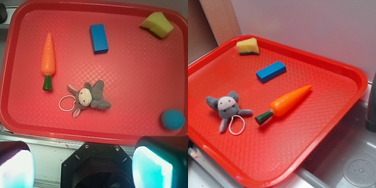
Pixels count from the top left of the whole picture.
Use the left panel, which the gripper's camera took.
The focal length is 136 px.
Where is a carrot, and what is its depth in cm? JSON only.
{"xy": [47, 58], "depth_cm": 27.2}
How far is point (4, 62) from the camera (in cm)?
28.2
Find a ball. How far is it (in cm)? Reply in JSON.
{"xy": [172, 119], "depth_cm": 24.4}
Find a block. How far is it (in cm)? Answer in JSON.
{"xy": [98, 38], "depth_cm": 28.2}
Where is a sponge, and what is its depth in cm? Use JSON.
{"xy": [156, 24], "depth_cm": 27.0}
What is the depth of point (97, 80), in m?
0.286
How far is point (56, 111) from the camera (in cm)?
28.2
